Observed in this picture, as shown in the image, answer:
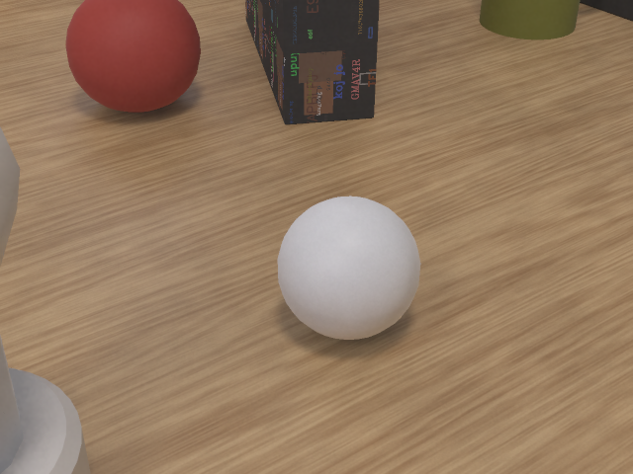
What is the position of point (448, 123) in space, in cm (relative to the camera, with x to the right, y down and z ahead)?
(7.9, -6.8, 52.4)

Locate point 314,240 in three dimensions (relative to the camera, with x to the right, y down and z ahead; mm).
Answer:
(-1, 1, 327)

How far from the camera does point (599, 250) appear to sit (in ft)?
1.351

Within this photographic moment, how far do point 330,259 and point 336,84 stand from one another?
0.701ft

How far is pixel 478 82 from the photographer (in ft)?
1.890

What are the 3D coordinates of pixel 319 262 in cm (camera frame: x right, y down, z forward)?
(0.1, 0.9, 32.3)

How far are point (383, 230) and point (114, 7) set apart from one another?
247mm

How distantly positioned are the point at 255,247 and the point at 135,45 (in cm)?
15.2

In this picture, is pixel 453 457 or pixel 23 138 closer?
pixel 453 457

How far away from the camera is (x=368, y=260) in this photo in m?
0.322

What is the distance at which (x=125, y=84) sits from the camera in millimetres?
495

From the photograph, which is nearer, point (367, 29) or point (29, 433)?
point (29, 433)

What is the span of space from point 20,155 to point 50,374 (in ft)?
0.621

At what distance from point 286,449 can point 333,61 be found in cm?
26.5

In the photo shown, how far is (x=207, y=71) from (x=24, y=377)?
1.123 ft

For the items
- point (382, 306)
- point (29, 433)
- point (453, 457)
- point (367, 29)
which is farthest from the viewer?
point (367, 29)

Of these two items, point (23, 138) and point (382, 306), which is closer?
point (382, 306)

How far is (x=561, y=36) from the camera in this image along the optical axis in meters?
0.646

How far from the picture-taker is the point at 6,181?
23.6cm

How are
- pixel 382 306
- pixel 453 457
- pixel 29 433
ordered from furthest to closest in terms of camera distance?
pixel 382 306, pixel 453 457, pixel 29 433

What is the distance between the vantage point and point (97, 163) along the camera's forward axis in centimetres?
48.0

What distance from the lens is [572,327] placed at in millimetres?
364

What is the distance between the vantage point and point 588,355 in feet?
1.146
